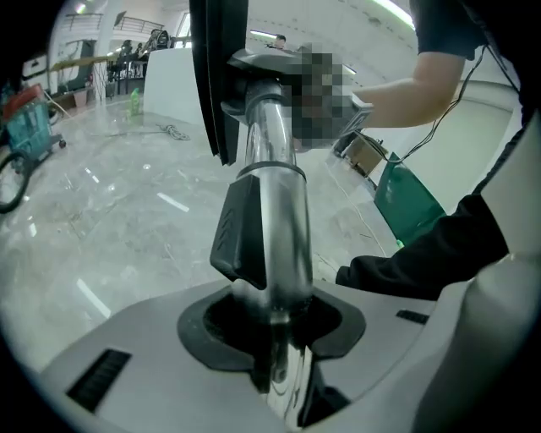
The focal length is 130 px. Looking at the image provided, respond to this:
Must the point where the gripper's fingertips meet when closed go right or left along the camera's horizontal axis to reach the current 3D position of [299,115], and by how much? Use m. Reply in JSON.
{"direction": "right", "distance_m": 0.030}

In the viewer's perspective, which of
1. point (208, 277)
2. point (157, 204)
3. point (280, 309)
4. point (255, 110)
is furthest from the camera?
point (157, 204)

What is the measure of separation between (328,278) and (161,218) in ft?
1.725

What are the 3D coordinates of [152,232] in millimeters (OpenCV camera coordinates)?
(-284, 49, 248)

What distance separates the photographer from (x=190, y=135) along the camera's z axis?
62.9cm

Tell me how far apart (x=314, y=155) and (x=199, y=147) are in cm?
133.8

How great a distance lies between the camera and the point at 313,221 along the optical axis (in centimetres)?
52.9

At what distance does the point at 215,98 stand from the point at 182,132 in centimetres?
80.5

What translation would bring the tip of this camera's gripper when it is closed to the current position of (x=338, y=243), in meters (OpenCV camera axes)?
(0.294, 0.081, 0.396)

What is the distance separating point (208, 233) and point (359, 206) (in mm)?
1107

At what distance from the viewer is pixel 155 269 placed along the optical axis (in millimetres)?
206

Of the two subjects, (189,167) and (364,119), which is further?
(189,167)

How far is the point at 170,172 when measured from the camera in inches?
15.44

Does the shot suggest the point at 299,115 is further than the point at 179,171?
No

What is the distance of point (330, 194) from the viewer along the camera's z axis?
803mm

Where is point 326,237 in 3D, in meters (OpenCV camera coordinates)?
(0.241, 0.101, 0.502)

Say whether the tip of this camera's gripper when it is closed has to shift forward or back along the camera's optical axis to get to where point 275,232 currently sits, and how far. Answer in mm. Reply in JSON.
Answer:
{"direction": "back", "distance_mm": 45}

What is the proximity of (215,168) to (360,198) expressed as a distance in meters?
1.284

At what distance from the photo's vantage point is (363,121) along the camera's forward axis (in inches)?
5.30

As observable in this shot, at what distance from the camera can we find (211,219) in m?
0.346

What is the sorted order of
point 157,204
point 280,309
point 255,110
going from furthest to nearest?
1. point 157,204
2. point 255,110
3. point 280,309

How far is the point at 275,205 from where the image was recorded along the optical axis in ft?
0.225

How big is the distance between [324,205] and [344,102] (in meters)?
0.606

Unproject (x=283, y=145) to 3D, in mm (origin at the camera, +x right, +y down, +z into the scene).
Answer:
(10, -47, 84)

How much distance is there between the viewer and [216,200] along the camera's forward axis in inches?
15.63

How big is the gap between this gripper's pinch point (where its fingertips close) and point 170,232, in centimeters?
29.8
